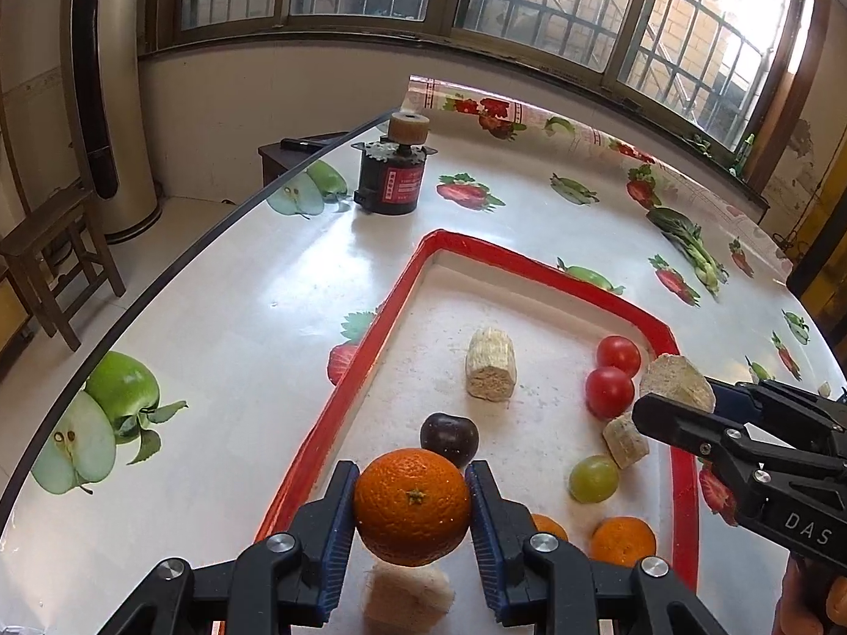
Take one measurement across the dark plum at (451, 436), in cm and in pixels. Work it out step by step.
Real span: about 2.8 cm
Opposite edges: (425, 421), (477, 451)
Span in the image = sqrt((477 - 425)^2 + (451 - 421)^2) = 60 px
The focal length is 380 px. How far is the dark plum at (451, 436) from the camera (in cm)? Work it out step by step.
Distance = focal length * real span / span in the image = 380 * 2.8 / 60 = 17.7 cm
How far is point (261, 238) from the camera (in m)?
0.250
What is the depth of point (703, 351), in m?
0.289
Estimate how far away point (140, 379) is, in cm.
16.9
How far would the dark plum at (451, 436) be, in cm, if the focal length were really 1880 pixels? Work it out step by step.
Distance = focal length * real span / span in the image = 1880 * 2.8 / 60 = 87.7 cm
